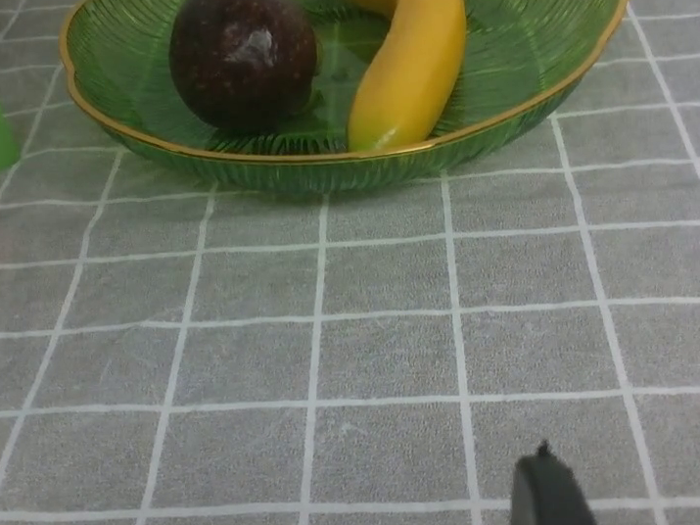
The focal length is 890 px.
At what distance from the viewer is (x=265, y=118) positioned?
394mm

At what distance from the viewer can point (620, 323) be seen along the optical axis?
0.979ft

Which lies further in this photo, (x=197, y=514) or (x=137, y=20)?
(x=137, y=20)

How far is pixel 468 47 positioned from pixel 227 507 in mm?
275

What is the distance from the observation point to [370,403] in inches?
11.14

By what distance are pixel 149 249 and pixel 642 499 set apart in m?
0.206

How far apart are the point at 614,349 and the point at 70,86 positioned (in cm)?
23.9

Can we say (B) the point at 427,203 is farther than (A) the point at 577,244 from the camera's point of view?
Yes

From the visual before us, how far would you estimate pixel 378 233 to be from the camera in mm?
347

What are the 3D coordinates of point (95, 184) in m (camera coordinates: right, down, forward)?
(-0.113, -0.035, 0.392)

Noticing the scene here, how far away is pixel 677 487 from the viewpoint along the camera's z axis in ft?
0.821

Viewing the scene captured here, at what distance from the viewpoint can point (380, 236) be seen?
345 millimetres

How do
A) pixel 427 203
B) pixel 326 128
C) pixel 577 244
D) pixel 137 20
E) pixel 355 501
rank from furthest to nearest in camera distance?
pixel 137 20 > pixel 326 128 > pixel 427 203 > pixel 577 244 > pixel 355 501

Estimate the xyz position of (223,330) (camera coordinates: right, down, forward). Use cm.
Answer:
(-4.5, 2.4, 31.4)

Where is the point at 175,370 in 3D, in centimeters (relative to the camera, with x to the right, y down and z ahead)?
(-6.0, 3.7, 30.2)

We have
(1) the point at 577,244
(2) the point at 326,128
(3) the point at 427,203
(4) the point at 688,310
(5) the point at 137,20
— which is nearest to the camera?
(4) the point at 688,310

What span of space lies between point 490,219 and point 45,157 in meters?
0.210

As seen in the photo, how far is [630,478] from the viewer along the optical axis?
253 mm

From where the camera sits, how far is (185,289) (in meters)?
0.333

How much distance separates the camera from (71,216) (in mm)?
375

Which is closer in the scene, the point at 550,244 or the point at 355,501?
the point at 355,501

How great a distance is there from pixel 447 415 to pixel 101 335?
0.130 m

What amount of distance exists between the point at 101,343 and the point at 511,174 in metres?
0.175
